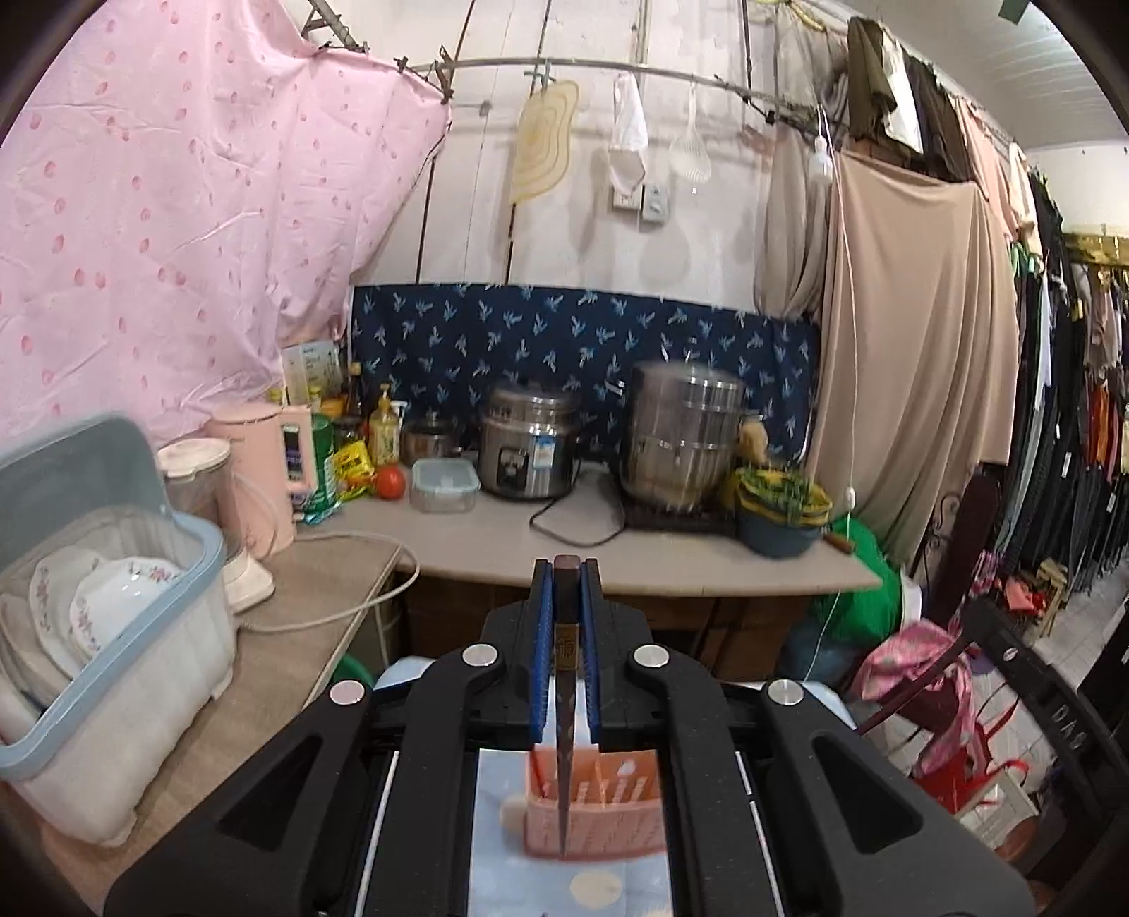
Report the depth value at the steel steamer pot located at x=681, y=438. Use a full sentence.
The camera sees the steel steamer pot located at x=681, y=438 at a depth of 35.9 in.
Could you check which is nearer to the camera, the rice cooker located at x=526, y=452 or the pink perforated utensil holder located at x=607, y=812? Use a full sentence.
For the rice cooker located at x=526, y=452 versus the pink perforated utensil holder located at x=607, y=812, closer to the camera is the pink perforated utensil holder.
Width across the steel steamer pot located at x=681, y=438, please. Use a full sentence.
Edge to edge, the steel steamer pot located at x=681, y=438 spans 10.2 in.
Quick check: how far is the pink kettle located at x=265, y=473 from the pink perforated utensil holder located at x=607, y=812? Reply in plain English.
Straight-line distance, the pink kettle located at x=265, y=473 to the pink perforated utensil holder located at x=607, y=812: 26.5 in.
